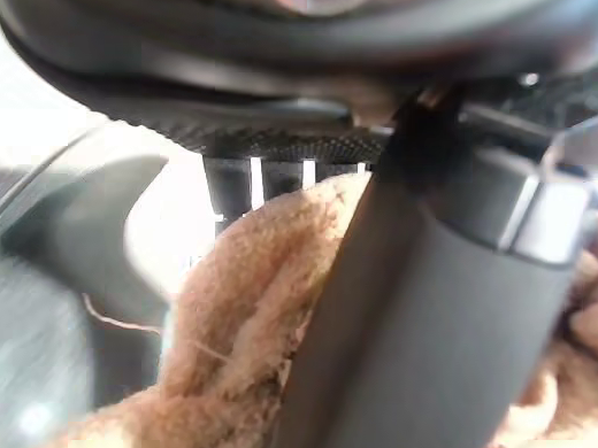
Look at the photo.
Estimate, in the real 3D scene, the distance from the spot at pixel (293, 203) to the spot at pixel (317, 130). Give it in millimetres.

17 mm

How much larger is the depth of the spot at pixel (271, 139) than that of the spot at pixel (407, 89), in millimetres?

20 mm

How far is the spot at pixel (524, 270) from me, looking through this camera, in millimetres?

50 mm

Estimate how far from the lens the spot at pixel (245, 234) is. Give it in millimetres.

75 mm

What's the range from the camera to the spot at pixel (317, 130), in millimetres?

68 mm

Give me the range from the camera to the spot at pixel (316, 341). Give it in millimetres.

65 mm

Tell me the distance from the camera to the spot at pixel (293, 203). Give it in millimetres.

78 mm

